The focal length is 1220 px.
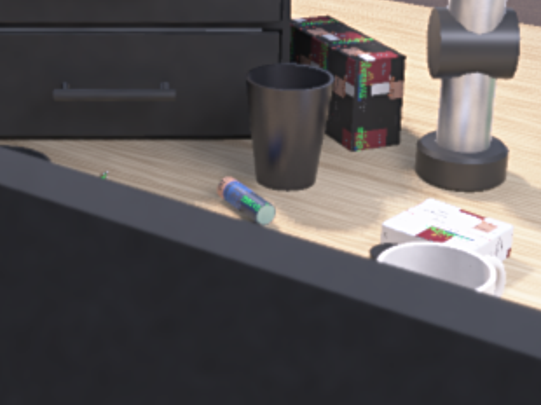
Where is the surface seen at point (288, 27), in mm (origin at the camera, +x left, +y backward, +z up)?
(-19, -1243, 179)

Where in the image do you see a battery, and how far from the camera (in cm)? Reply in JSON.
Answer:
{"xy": [246, 201], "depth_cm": 110.0}

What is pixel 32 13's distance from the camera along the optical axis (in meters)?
1.201

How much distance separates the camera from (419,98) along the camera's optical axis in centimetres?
143.1

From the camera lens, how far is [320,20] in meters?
1.365

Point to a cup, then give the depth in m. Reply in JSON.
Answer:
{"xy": [288, 123], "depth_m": 1.130}

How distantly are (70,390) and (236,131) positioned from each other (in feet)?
3.082

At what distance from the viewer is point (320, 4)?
1.819m

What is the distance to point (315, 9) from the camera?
179.0cm

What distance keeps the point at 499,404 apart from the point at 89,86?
39.83 inches

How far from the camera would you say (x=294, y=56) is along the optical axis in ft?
4.432

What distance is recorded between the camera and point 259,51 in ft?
4.064

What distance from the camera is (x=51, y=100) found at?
1239 millimetres

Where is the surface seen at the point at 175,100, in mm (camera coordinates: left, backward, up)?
(98, -1252, 105)
